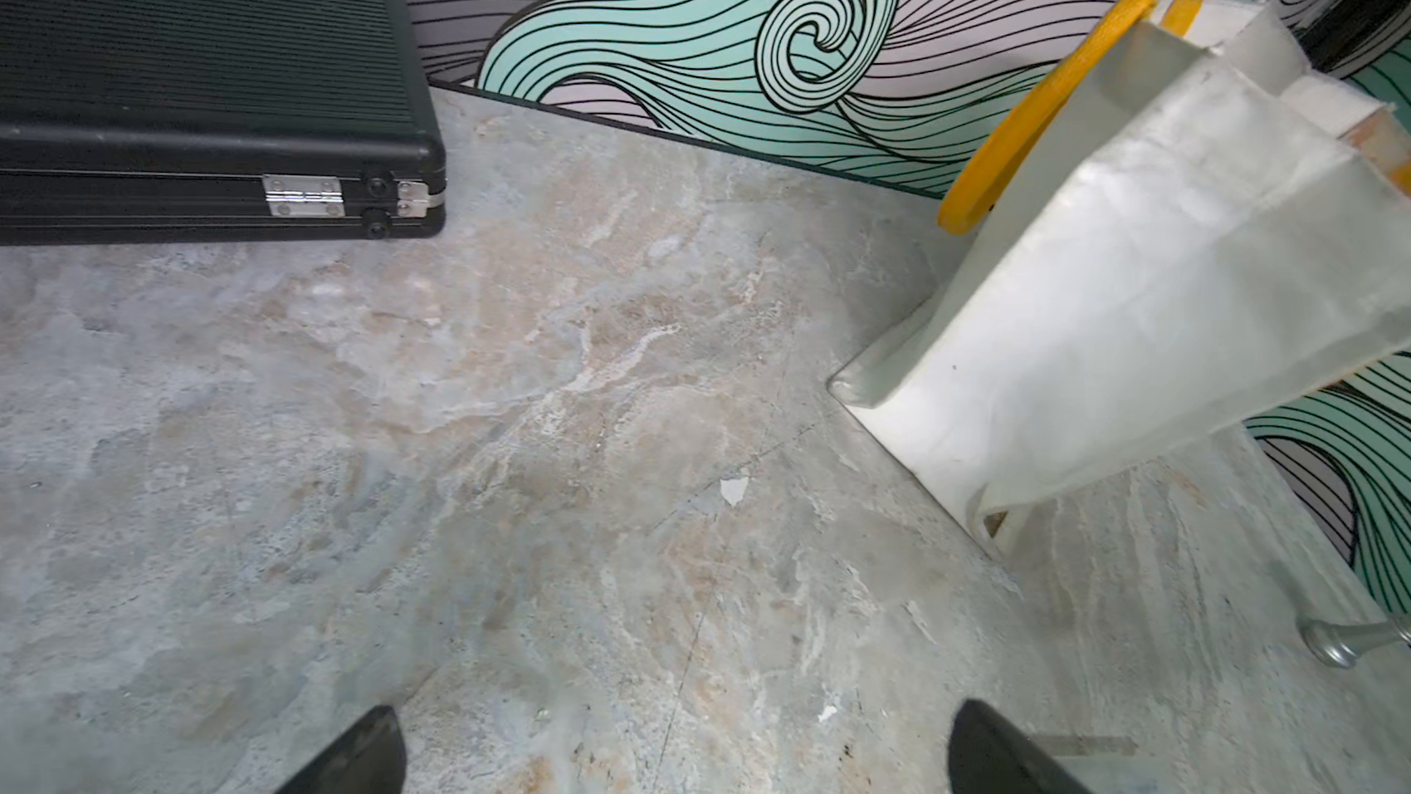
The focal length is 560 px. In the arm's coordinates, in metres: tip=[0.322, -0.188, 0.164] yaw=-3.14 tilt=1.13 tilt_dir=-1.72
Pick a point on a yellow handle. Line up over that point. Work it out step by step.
Yellow handle: at (983, 178)
Going straight down, the gripper lands at: (555, 788)
Error right in the picture ~ 0.196 m
Error up in the picture ~ 0.274 m
Picture right, in the arm's axes = (cos(yaw), sin(yaw)) = (cos(-3.14), sin(-3.14)) = (-1.000, -0.002)
Picture up, in the arm's axes = (-sin(yaw), cos(yaw)) = (0.002, -1.000)
Move = error right * picture right + error up * picture up = 0.196 * (-1.000, -0.002) + 0.274 * (0.002, -1.000) = (-0.195, -0.274) m
Goal = tip + move = (0.322, -0.188) + (-0.195, -0.274) = (0.127, -0.462) m
Length of the move = sqrt((-0.195)**2 + (-0.274)**2) = 0.336 m
Lined up to begin with (within 0.02 m)? 0.336 >= 0.02, so no
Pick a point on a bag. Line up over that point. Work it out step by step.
Bag: at (1205, 255)
Going straight down, the gripper lands at: (555, 788)
Error right in the picture ~ 0.239 m
Error up in the picture ~ 0.179 m
Picture right, in the arm's axes = (cos(yaw), sin(yaw)) = (cos(-3.14), sin(-3.14)) = (-1.000, -0.002)
Picture up, in the arm's axes = (-sin(yaw), cos(yaw)) = (0.002, -1.000)
Move = error right * picture right + error up * picture up = 0.239 * (-1.000, -0.002) + 0.179 * (0.002, -1.000) = (-0.239, -0.179) m
Goal = tip + move = (0.322, -0.188) + (-0.239, -0.179) = (0.083, -0.367) m
Length of the move = sqrt((-0.239)**2 + (-0.179)**2) = 0.299 m
Lined up to begin with (within 0.02 m)? 0.299 >= 0.02, so no
